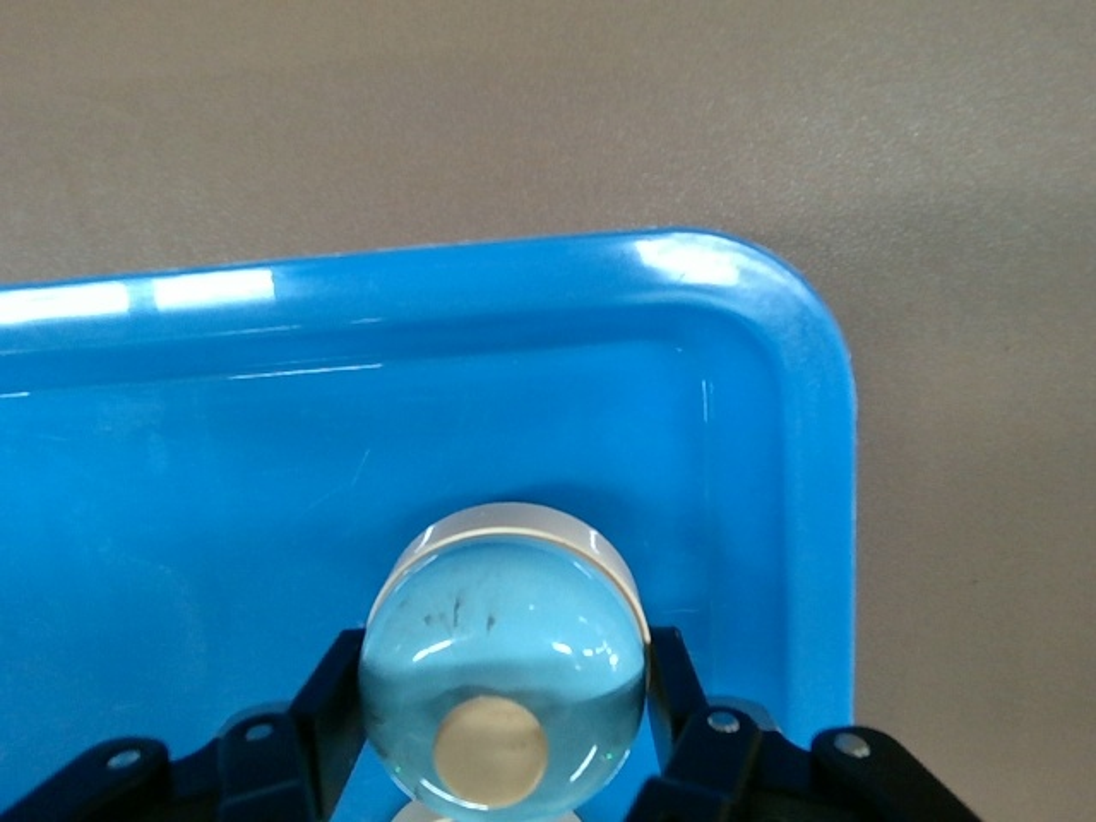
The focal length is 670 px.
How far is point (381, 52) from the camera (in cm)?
15.1
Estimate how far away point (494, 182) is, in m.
0.156
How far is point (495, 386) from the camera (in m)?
0.162
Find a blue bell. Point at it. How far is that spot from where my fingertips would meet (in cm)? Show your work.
Where the fingertips would meet: at (508, 655), depth: about 16.4 cm
Blue bell: at (507, 677), depth: about 11.7 cm
Ahead = object depth - fingertip depth = 11.7 - 16.4 = -4.7 cm
Right of the fingertips: about 0.3 cm
Down from the fingertips: about -1.3 cm
Distance = sqrt(ahead^2 + right^2 + down^2) = sqrt((-4.7)^2 + 0.3^2 + (-1.3)^2) = 4.9 cm
